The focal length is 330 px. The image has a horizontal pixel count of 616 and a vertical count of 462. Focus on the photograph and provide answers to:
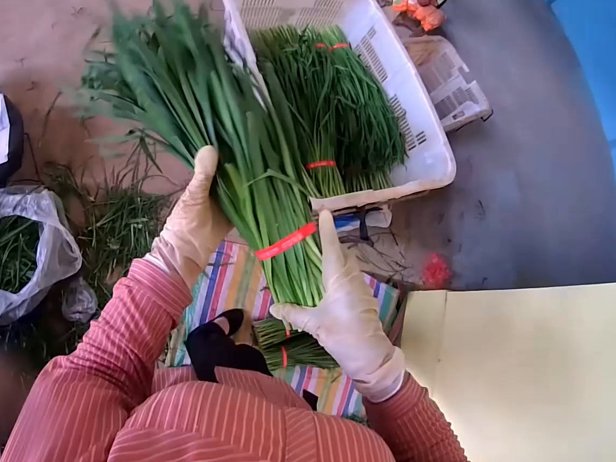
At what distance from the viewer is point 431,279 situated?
4.913 feet

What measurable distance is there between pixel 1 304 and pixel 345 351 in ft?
3.42

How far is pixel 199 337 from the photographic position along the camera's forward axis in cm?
102.1

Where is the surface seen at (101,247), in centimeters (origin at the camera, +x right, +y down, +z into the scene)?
(-76.6, 4.8, 105.8)

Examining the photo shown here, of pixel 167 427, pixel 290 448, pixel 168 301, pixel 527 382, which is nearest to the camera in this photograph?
pixel 167 427

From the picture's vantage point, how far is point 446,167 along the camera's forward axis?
778 mm

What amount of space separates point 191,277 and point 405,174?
0.71 meters

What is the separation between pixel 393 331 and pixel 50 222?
1.44 metres

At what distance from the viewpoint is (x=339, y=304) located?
0.33m

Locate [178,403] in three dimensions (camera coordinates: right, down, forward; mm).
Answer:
(-93, 127, 205)

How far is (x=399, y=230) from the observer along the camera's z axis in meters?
1.53

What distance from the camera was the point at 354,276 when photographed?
346 millimetres

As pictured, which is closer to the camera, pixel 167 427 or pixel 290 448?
pixel 167 427

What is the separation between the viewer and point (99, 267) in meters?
1.04

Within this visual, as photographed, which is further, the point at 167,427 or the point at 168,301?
the point at 168,301

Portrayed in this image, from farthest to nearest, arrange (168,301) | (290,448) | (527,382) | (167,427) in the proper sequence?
(527,382), (168,301), (290,448), (167,427)

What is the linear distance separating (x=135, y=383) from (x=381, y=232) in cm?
135.0

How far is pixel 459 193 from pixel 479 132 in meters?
0.50

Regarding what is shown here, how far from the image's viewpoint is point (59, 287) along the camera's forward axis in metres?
0.98

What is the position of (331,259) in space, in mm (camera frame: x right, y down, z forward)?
(25, 29, 344)

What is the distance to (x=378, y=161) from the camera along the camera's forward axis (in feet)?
3.06

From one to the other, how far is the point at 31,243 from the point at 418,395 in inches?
44.38
